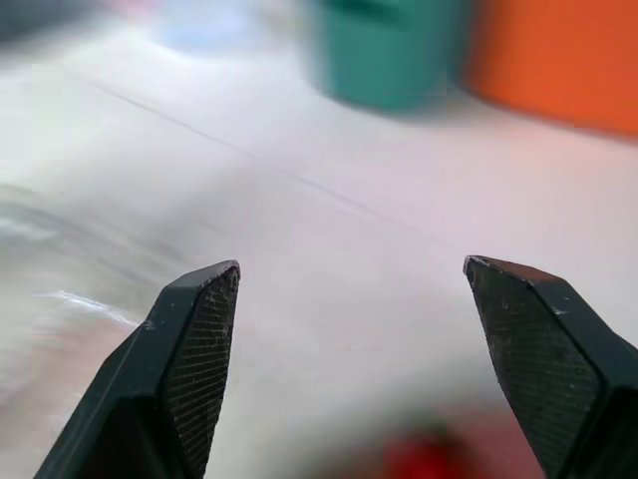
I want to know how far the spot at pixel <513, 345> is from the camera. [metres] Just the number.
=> 0.078
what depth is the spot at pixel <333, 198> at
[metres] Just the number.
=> 0.340
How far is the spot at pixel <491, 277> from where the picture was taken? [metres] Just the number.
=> 0.089
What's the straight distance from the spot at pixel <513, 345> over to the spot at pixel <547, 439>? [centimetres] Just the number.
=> 1.7
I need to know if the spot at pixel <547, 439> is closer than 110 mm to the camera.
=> Yes.
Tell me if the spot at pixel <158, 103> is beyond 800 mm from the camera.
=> No.
